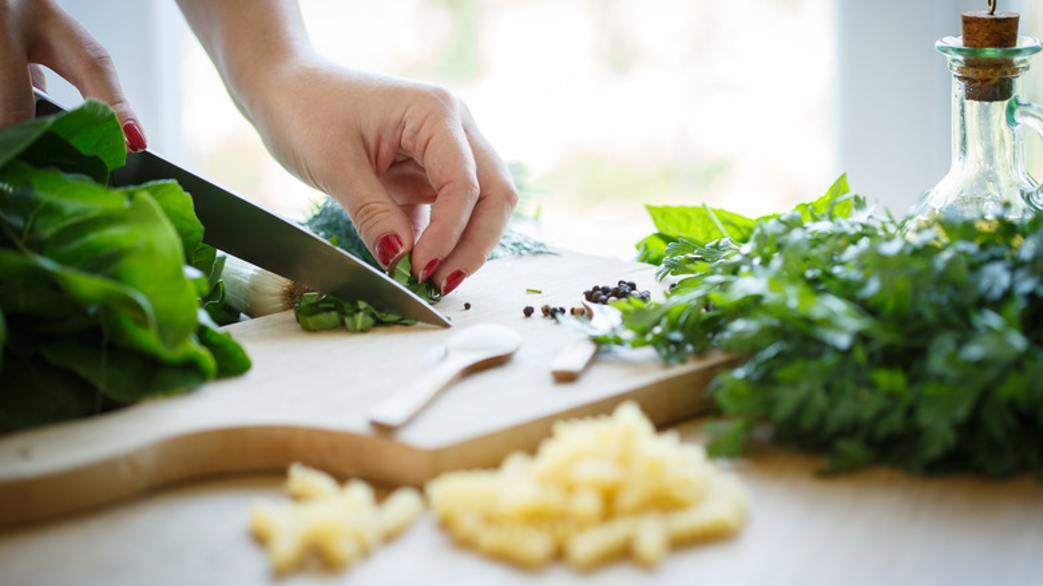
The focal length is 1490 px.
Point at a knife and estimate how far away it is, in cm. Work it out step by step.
Position in the image: (269, 238)
Edges: (36, 110), (445, 327)
Span in pixels = sqrt((445 - 36)^2 + (327 - 110)^2) = 463 px
Real span: about 18.9 cm
Distance = focal length * real span / span in pixels = 1490 * 18.9 / 463 = 60.8 cm
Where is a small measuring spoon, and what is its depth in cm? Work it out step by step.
Position in the image: (448, 371)
Edges: (372, 424), (508, 328)
Span in pixels = sqrt((508 - 372)^2 + (424 - 328)^2) = 166 px
Real span: about 6.1 cm
Distance = focal length * real span / span in pixels = 1490 * 6.1 / 166 = 54.8 cm
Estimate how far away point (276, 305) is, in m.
0.64
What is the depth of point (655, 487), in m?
0.46
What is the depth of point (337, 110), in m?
0.66
